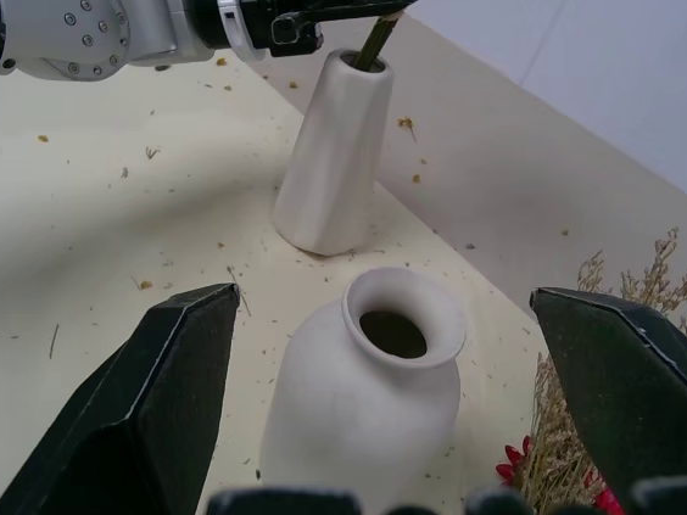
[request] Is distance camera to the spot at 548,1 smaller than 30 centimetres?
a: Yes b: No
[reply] b
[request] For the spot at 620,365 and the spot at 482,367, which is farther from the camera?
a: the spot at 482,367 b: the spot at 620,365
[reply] a
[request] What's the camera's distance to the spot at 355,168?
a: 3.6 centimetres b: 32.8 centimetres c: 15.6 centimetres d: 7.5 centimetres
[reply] b
